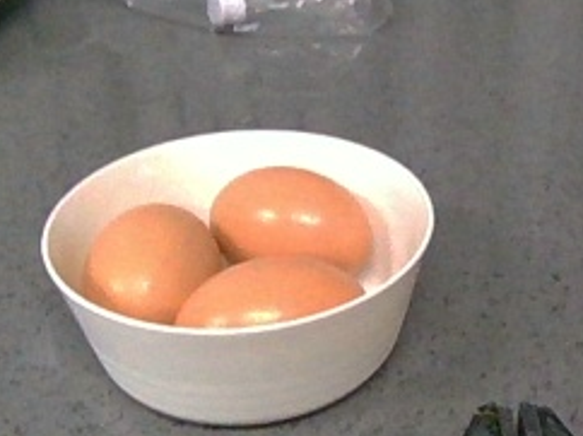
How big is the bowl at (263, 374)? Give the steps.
Actual span ≈ 10.6 cm
Opposite edges: (51, 278), (415, 278)
Apparent span = 415 − 51 = 364 px
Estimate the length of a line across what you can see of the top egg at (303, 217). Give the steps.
Actual span ≈ 5.4 cm
Opposite edges: (213, 208), (369, 225)
Apparent span = √((369 − 213)² + (225 − 208)²) = 157 px
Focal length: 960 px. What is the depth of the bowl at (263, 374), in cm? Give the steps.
Distance from the camera = focal length × actual span ÷ apparent span = 960 × 10.6 ÷ 364 = 28.0 cm
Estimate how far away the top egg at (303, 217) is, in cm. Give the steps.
Distance from the camera = focal length × actual span ÷ apparent span = 960 × 5.4 ÷ 157 = 33.0 cm
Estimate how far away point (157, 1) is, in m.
0.611
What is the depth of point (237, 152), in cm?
34.6
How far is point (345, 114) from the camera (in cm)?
48.4
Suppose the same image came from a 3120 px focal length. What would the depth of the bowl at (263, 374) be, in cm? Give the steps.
Distance from the camera = focal length × actual span ÷ apparent span = 3120 × 10.6 ÷ 364 = 90.9 cm
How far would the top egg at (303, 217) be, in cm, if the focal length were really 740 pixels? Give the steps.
Distance from the camera = focal length × actual span ÷ apparent span = 740 × 5.4 ÷ 157 = 25.5 cm
